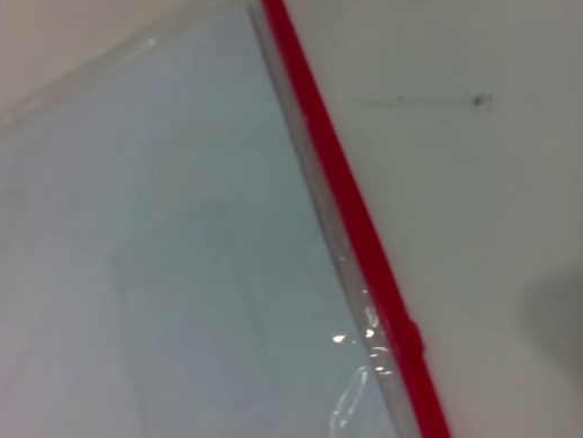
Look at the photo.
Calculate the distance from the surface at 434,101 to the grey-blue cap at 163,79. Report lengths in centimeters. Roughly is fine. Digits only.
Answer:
no grey-blue cap visible
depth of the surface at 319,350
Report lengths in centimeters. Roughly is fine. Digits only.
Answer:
26
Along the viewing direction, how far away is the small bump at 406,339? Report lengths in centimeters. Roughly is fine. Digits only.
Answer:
25
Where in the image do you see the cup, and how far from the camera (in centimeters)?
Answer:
not in view
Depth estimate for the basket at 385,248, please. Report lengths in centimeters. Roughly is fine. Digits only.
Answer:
basket not found
